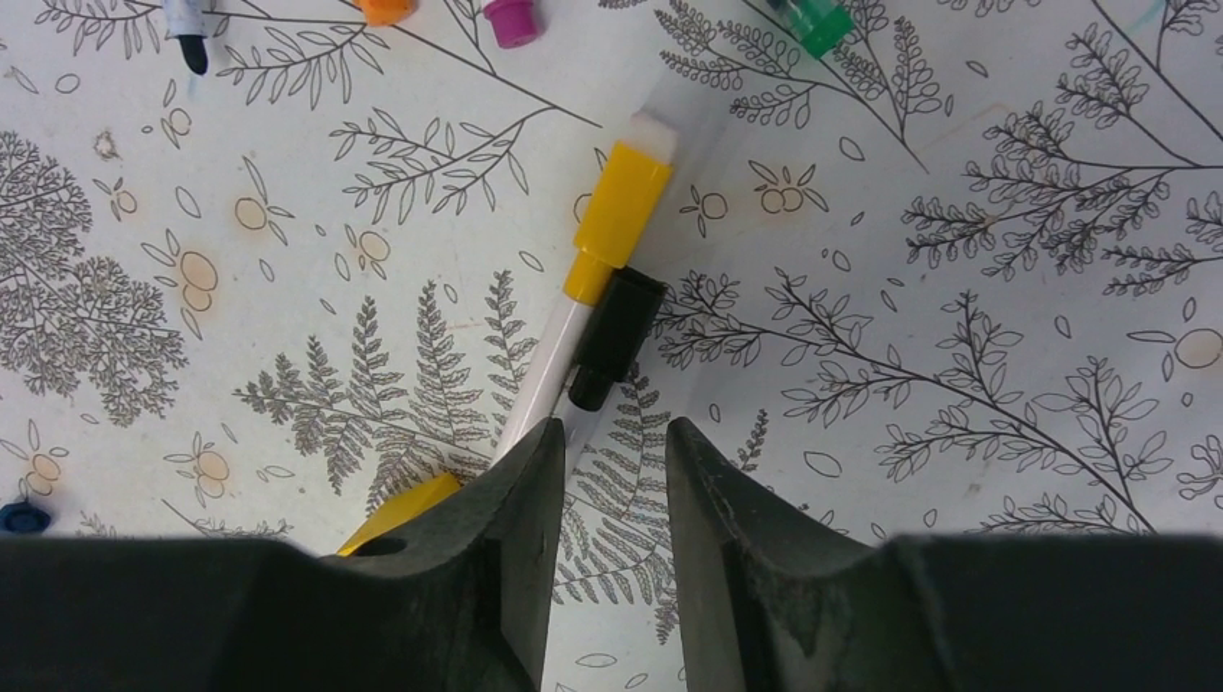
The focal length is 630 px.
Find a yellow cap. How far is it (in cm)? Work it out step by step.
Pixel: (635, 179)
Edge pixels: (578, 301), (645, 154)
Apparent size = sqrt((645 - 578)**2 + (301 - 154)**2) = 162 px
Physical size ~ 3.5 cm
Distance from the camera = focal length * physical size / apparent size = 630 * 3.5 / 162 = 13.6 cm
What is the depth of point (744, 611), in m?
0.055
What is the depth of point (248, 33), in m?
0.142
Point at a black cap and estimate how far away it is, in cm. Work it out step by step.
Pixel: (622, 317)
Edge pixels: (578, 405), (644, 274)
Apparent size = sqrt((644 - 578)**2 + (405 - 274)**2) = 147 px
Physical size ~ 3.5 cm
Distance from the camera = focal length * physical size / apparent size = 630 * 3.5 / 147 = 15.0 cm
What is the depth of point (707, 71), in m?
0.130
